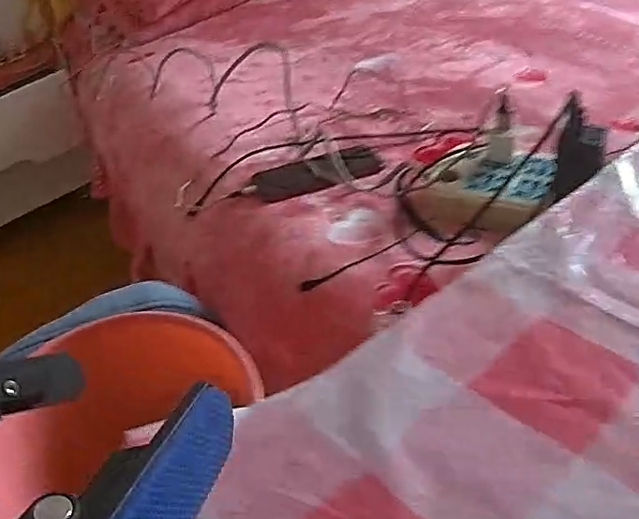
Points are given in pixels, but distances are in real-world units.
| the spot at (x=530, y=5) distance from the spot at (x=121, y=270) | 1135 mm. |
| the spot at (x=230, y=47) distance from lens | 1165 mm. |
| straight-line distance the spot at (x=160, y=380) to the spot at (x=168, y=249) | 281 mm. |
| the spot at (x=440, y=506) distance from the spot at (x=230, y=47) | 1138 mm. |
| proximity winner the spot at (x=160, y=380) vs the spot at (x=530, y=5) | The spot at (x=160, y=380). |
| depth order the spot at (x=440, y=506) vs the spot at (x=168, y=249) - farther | The spot at (x=168, y=249). |
